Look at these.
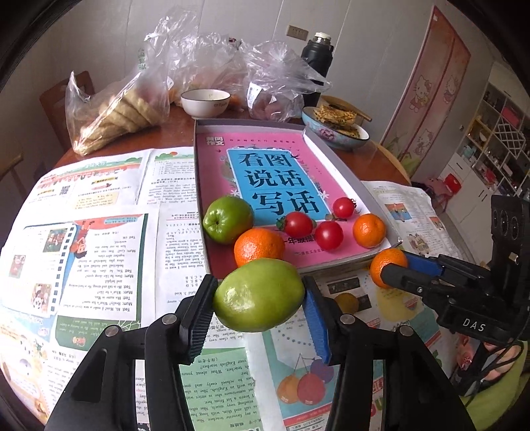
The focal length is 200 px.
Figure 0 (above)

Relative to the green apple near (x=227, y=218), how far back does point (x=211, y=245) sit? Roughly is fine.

1 in

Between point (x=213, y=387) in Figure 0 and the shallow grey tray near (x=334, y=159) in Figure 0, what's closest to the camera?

point (x=213, y=387) in Figure 0

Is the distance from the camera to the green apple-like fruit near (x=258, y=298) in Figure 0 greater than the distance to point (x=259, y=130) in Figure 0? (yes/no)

no

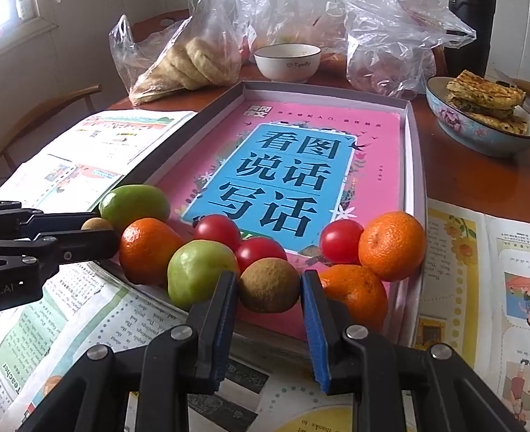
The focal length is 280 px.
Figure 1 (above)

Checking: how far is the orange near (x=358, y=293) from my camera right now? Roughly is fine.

5 in

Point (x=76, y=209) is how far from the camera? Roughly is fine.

10 in

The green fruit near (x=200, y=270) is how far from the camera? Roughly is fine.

5 in

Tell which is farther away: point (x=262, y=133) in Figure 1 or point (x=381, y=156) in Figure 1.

point (x=262, y=133) in Figure 1

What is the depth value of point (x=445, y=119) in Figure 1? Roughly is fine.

11 in

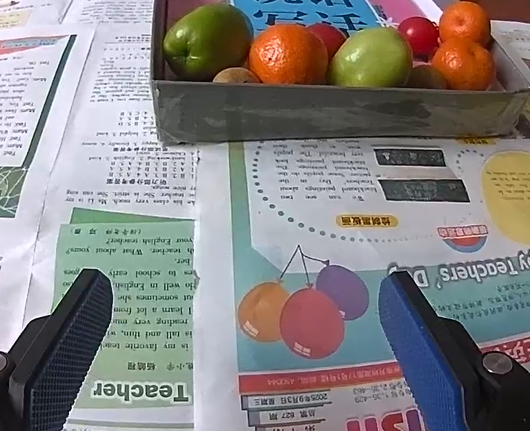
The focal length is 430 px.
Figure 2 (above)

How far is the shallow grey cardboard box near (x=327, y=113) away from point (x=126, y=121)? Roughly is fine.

4 in

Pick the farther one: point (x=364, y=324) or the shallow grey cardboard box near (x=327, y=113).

the shallow grey cardboard box near (x=327, y=113)

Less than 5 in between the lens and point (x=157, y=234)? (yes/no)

no

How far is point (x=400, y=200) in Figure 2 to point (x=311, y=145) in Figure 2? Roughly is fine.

2 in

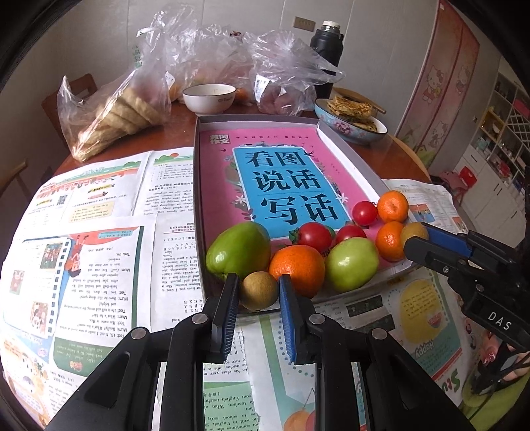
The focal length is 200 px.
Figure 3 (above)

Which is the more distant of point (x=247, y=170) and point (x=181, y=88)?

point (x=181, y=88)

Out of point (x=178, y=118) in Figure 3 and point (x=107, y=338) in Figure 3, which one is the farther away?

point (x=178, y=118) in Figure 3

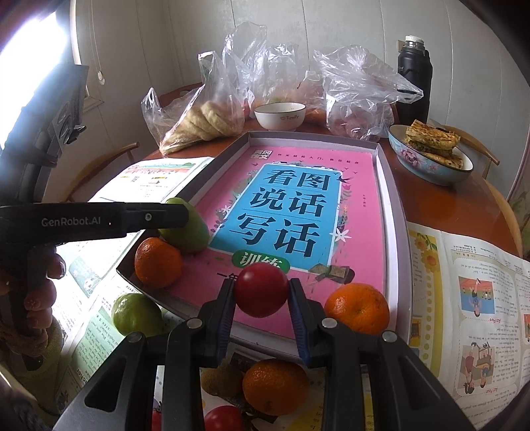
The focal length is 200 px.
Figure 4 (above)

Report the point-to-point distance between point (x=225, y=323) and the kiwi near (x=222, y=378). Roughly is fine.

2 in

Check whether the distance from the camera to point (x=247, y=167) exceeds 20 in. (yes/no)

no

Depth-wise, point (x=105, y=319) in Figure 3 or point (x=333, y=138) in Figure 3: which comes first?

point (x=105, y=319) in Figure 3

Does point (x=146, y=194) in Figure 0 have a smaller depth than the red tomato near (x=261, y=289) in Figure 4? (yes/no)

no

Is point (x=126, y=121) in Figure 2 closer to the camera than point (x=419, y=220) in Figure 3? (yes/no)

yes

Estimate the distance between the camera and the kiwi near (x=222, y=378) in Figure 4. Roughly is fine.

4 in

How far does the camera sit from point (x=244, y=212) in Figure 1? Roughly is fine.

9 in

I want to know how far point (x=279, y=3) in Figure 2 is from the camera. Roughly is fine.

12 in

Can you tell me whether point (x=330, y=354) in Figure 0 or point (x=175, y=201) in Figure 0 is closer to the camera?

point (x=330, y=354) in Figure 0

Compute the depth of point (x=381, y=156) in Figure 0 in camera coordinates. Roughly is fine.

20 in

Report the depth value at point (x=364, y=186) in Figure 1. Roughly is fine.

9 in

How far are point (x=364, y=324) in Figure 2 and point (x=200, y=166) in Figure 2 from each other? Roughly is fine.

4 in

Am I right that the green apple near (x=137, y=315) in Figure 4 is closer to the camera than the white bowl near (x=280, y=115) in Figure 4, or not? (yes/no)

yes

